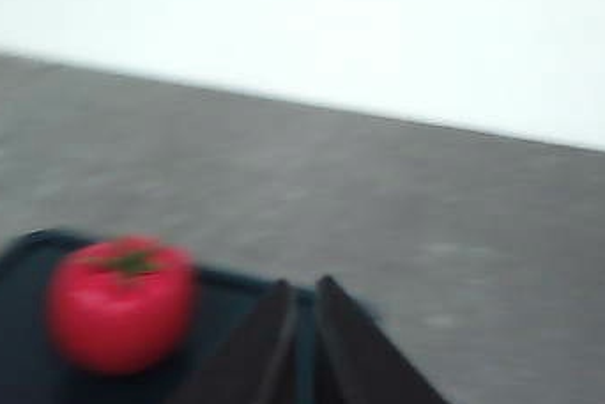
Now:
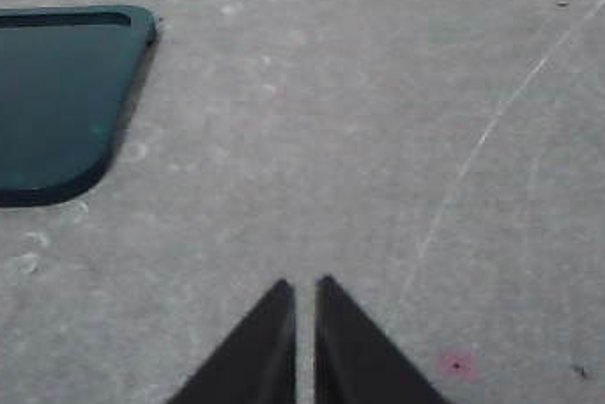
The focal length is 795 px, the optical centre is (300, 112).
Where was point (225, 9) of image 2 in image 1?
[439, 324]
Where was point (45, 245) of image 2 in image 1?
out of view
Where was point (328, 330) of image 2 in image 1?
on the gripper
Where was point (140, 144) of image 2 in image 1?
out of view
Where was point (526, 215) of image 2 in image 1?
out of view
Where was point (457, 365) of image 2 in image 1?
out of view
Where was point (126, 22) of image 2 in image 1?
hidden
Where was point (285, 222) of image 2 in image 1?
out of view
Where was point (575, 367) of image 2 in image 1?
out of view
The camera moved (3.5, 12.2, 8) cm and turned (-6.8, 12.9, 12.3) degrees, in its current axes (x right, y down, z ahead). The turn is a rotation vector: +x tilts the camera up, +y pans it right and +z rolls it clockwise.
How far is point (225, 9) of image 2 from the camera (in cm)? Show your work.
In image 1: (439, 324)
Lens distortion: small
Without the rotation = (439, 324) rotated by (6.8, -12.9, -12.3) degrees = (289, 209)
Parallax in y = 209 − 9 = 200 px
Pixels from centre = 209 − 112 = 97 px
Depth = (focal length × move down − pixels from centre × move ahead) ÷ parallax = (795 × 12.2 − 97 × 8) ÷ 200 = (9699 − 776) ÷ 200 = 8923 ÷ 200 = 44.6 cm
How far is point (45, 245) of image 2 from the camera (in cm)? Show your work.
In image 1: out of view, so can't triangulate
Estimated depth ≈ 30.0 cm
